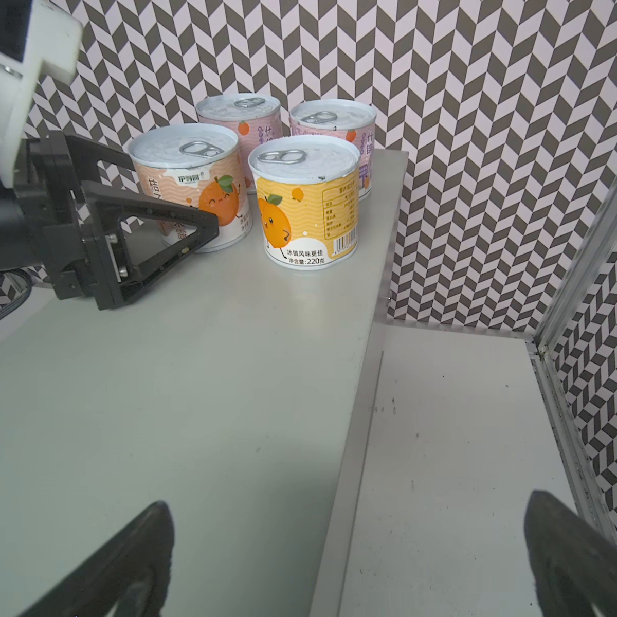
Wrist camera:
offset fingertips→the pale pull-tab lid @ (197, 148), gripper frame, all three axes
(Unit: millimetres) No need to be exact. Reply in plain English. That's 92 millimeters to the left, 84 millimeters up and 201 millimeters forward.
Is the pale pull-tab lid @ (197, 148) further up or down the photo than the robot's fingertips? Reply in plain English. The pale pull-tab lid @ (197, 148) is further up in the photo.
